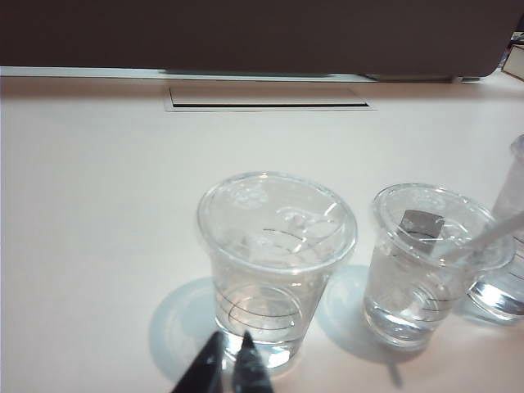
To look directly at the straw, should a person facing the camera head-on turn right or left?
Left
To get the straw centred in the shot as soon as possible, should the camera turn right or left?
Right
